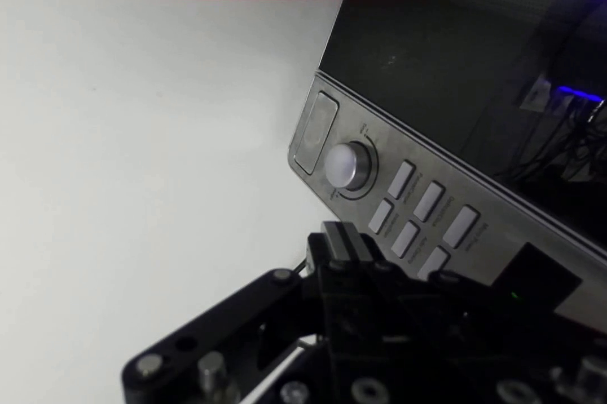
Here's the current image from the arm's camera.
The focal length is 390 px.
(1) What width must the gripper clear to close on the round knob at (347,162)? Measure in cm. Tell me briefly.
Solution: Approximately 3.1 centimeters.
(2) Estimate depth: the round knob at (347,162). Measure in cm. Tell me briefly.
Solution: I'd estimate 24.7 centimeters.
